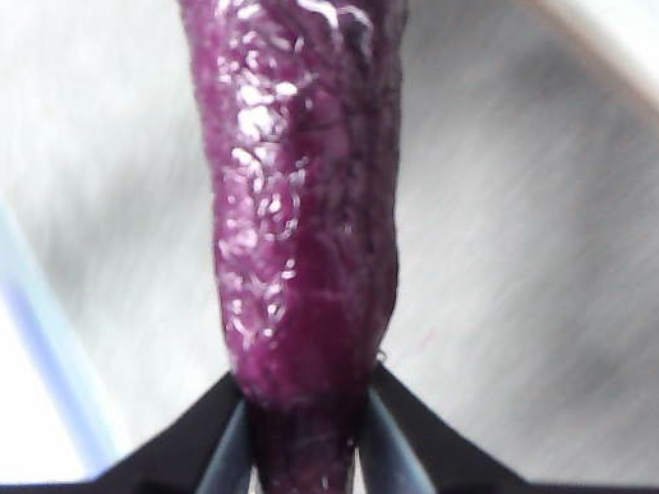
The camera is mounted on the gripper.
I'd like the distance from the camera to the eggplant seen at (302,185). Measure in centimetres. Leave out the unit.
8.7
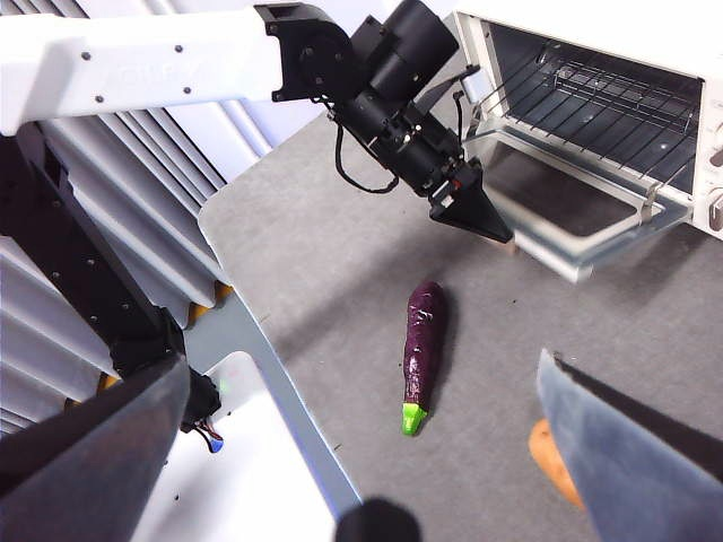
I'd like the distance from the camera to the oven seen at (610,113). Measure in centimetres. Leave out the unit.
61.8
